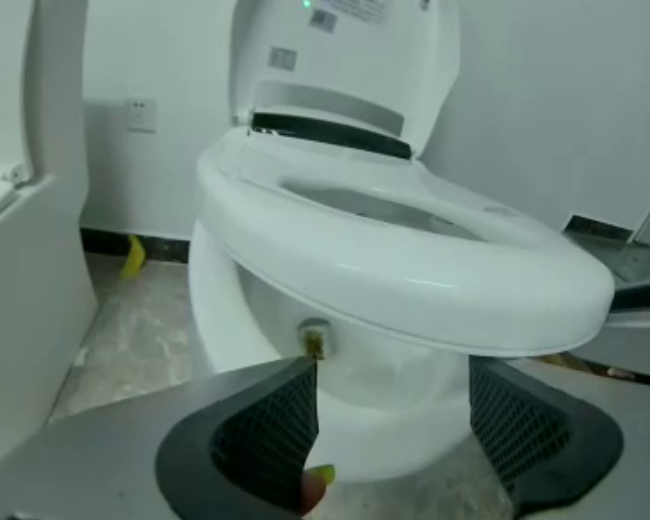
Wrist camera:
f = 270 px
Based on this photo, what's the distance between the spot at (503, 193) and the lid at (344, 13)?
30.2 inches
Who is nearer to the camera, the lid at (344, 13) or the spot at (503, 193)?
the lid at (344, 13)
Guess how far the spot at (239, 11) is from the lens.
12.9 inches
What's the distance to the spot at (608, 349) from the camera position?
3.7 inches
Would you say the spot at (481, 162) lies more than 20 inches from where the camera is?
yes
